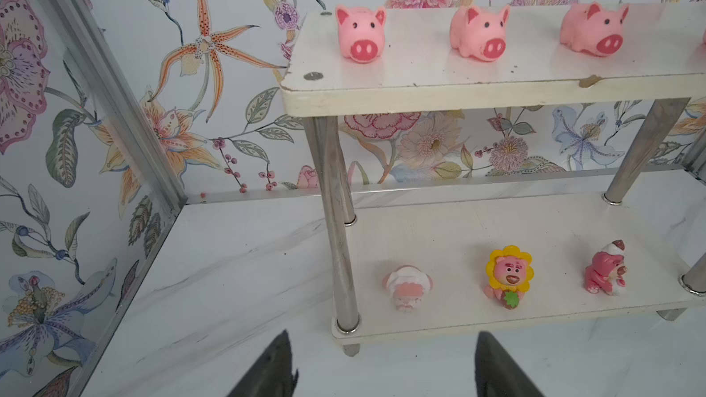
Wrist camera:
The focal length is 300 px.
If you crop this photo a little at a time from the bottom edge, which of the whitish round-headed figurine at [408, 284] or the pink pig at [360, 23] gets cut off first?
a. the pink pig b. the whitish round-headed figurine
b
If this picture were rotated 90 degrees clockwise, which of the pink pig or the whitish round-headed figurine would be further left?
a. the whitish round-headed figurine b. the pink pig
a
